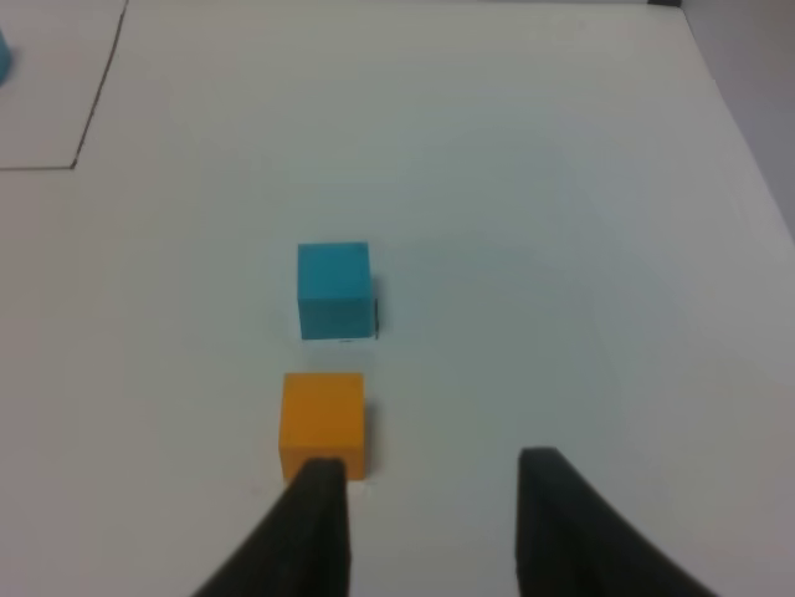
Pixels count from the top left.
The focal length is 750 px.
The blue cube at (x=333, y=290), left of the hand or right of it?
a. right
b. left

b

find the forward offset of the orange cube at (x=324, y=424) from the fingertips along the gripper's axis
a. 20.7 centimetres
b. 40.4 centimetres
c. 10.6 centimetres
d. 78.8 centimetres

a

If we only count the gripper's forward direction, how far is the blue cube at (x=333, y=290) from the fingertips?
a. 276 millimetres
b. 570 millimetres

a

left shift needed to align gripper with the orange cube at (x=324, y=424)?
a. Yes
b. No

a

